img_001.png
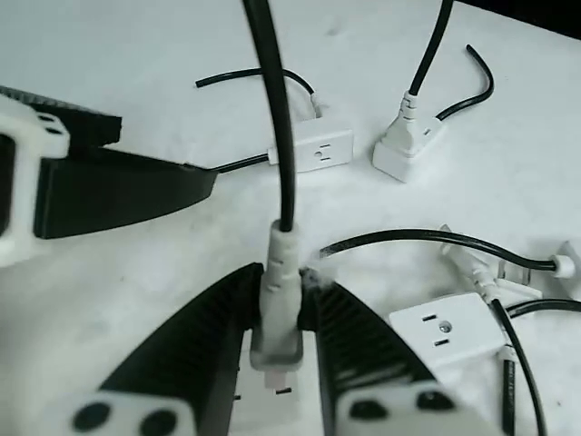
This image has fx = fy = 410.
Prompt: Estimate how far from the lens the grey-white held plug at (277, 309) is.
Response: 11.9 centimeters

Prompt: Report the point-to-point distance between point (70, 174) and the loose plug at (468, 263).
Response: 18.8 centimeters

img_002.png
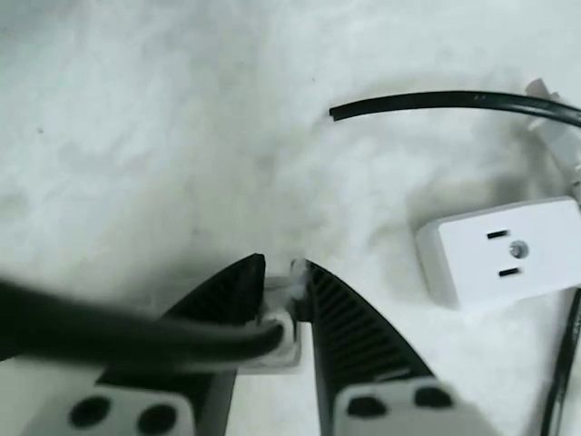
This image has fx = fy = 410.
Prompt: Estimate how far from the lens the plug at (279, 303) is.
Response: 12.2 centimeters

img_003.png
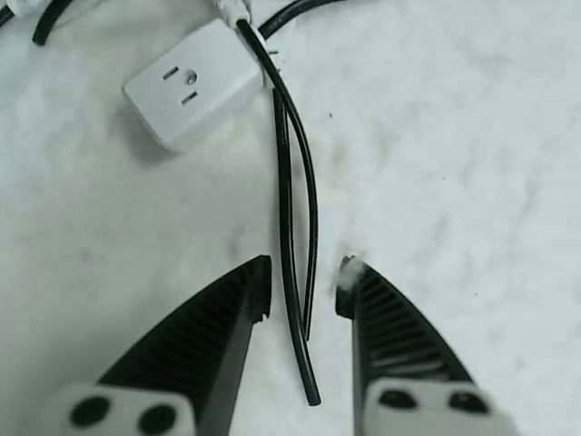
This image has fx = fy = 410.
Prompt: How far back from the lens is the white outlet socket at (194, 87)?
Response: 15.6 centimeters

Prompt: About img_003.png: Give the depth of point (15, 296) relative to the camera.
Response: 17.2 centimeters

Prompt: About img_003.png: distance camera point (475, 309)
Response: 16.4 centimeters

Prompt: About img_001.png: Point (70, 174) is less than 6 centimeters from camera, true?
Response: no

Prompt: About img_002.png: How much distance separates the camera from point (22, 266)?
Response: 13.8 centimeters

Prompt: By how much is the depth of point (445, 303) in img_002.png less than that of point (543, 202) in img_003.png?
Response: 4.2 centimeters

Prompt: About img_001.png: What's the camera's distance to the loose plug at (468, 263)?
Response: 21.5 centimeters

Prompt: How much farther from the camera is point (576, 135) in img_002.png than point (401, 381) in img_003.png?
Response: 5.3 centimeters

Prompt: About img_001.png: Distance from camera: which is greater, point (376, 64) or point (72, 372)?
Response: point (376, 64)

